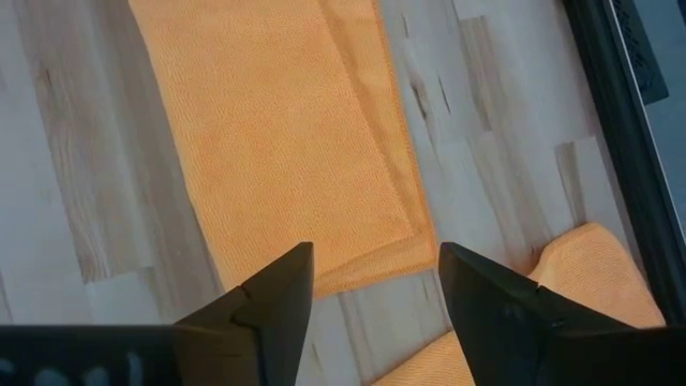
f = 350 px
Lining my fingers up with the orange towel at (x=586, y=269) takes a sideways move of 0.176 metres to the right.
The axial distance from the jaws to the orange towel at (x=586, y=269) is 0.134 metres.
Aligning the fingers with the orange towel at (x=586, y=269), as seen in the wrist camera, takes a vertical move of 0.091 metres down.
